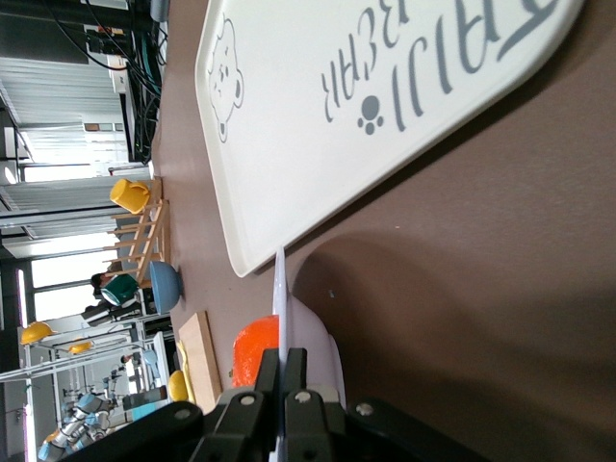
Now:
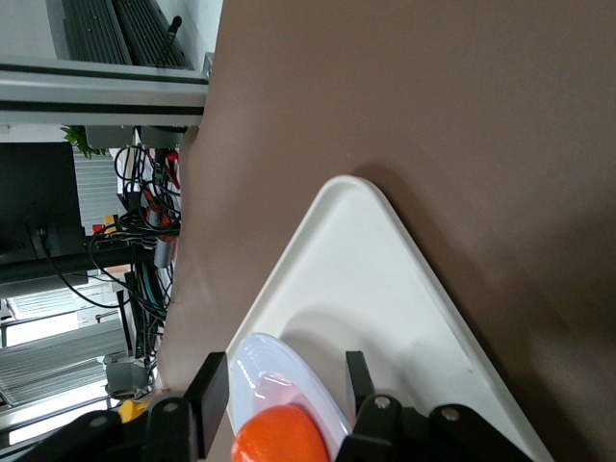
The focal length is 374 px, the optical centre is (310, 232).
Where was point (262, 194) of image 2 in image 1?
out of view
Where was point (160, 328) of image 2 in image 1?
[156, 111]
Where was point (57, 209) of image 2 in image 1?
out of view
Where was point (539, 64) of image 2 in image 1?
out of view
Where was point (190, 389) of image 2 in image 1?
on the gripper
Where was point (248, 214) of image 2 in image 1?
out of view
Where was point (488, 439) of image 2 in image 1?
on the gripper
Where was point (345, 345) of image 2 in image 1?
out of view
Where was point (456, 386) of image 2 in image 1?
out of view
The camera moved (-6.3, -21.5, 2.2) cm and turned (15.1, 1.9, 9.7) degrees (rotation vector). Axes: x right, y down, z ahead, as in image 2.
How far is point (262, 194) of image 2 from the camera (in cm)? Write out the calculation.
Match in image 1: out of view, so can't triangulate
Estimated depth ≈ 31.7 cm
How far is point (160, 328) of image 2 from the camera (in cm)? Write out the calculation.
Match in image 1: (156, 111)
Lens distortion: small
Without the rotation = (156, 111) rotated by (-15.1, -1.9, -9.7) degrees = (138, 240)
Shift in y = 240 - 328 = -88 px
Pixels from centre = 240 - 232 = 8 px
Depth = (focal length · move down - pixels from centre · move ahead) / shift = (374 · (-21.5) - 8 · 2.2) / (-88) = (-8041 - 17.6) / (-88) = -8058.6 / (-88) = 91.6 cm
